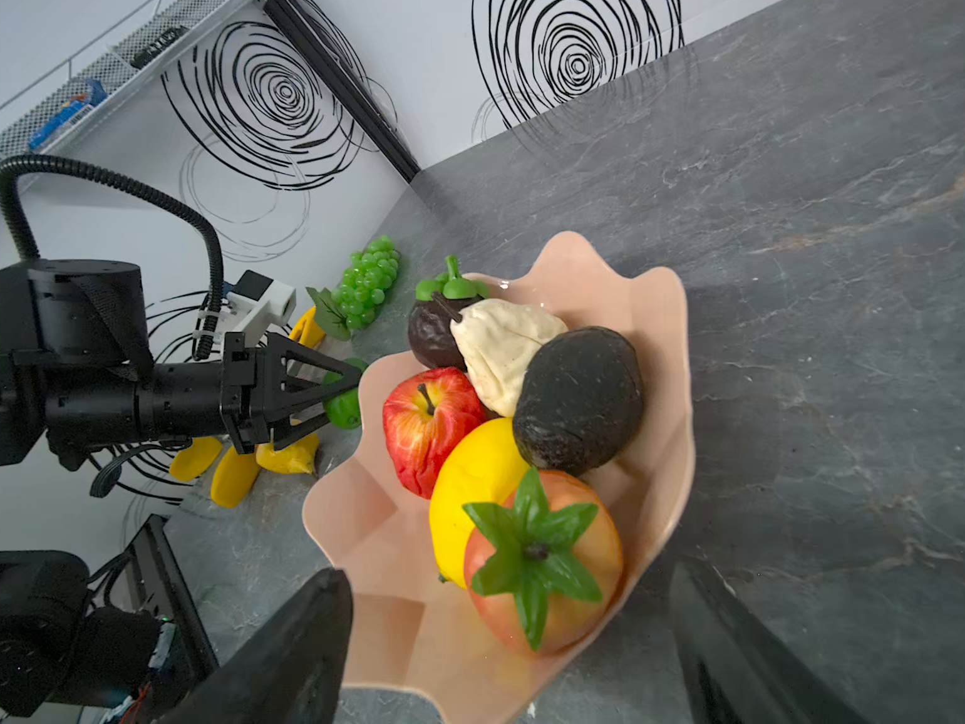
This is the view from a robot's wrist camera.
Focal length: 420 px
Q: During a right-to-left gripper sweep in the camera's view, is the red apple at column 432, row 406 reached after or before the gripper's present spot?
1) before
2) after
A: 2) after
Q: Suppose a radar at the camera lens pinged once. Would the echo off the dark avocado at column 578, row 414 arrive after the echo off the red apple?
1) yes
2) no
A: 2) no
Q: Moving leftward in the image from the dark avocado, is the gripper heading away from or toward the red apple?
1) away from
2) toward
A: 2) toward
